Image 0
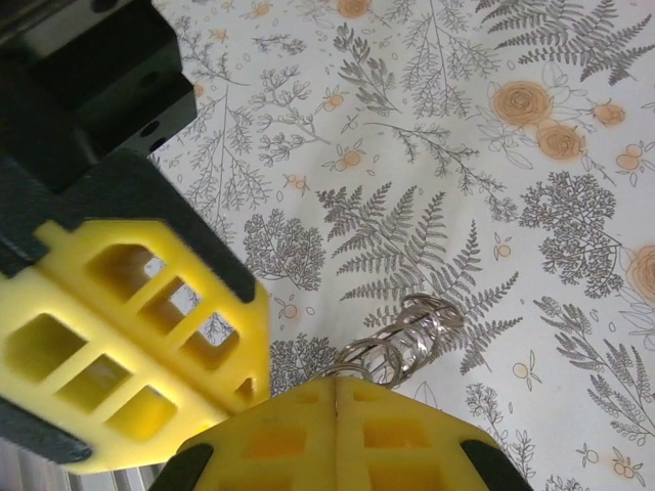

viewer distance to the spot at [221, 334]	0.271m
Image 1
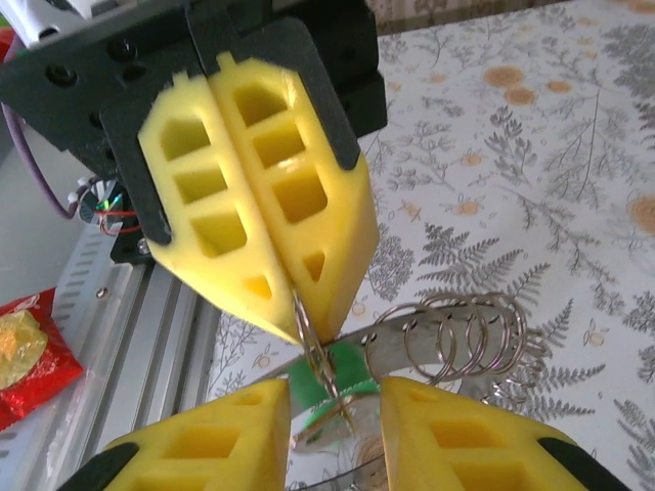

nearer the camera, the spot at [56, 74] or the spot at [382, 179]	The spot at [56, 74]
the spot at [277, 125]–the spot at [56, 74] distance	0.059m
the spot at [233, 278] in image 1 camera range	0.084m
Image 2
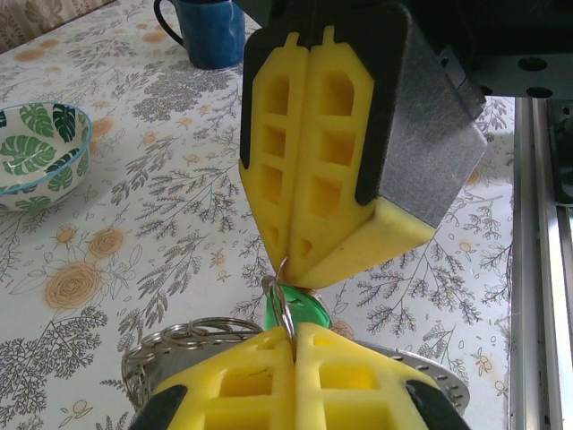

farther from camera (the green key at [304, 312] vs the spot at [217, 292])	The spot at [217, 292]
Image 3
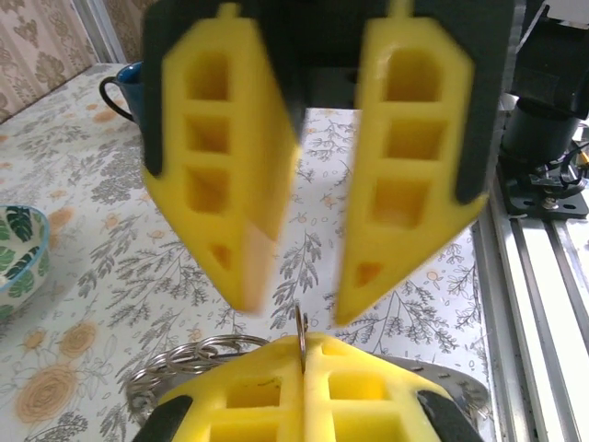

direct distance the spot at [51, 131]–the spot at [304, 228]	0.460m
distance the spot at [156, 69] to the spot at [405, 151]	0.056m
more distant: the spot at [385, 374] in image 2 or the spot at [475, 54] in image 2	The spot at [475, 54] in image 2
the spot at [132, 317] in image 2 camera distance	0.247m
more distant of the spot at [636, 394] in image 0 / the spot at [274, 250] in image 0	The spot at [274, 250] in image 0
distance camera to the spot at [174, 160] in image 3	0.078m
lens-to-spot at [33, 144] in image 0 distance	0.064m
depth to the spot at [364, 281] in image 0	0.265m
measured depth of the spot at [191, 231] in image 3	0.079m
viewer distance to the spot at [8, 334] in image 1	0.273m
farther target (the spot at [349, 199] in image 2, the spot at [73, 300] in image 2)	The spot at [73, 300] in image 2
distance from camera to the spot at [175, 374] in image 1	0.272m
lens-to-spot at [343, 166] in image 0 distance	0.300m
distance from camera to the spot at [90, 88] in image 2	0.452m
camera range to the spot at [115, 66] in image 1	0.098m
